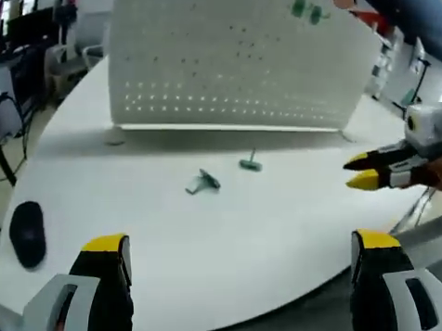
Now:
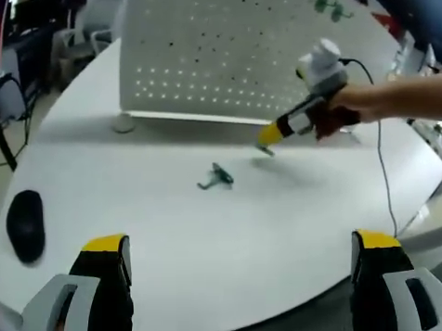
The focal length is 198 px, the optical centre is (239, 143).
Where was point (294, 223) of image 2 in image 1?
[284, 223]
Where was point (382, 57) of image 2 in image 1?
[367, 56]
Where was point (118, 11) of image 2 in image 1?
[106, 28]
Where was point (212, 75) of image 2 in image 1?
[196, 85]
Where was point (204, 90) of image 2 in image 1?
[190, 100]
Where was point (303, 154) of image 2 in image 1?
[291, 156]
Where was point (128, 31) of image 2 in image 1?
[114, 48]
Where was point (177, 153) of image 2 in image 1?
[168, 162]
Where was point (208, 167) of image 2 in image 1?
[195, 173]
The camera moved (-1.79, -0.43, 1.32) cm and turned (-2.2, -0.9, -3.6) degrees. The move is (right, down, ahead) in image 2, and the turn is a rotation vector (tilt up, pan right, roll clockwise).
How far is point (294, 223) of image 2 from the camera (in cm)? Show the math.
In image 1: (284, 223)
Lens distortion: too large to triangulate
Estimated depth: about 27.7 cm
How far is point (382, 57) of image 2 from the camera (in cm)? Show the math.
In image 1: (367, 56)
Lens distortion: too large to triangulate
Estimated depth: about 44.1 cm
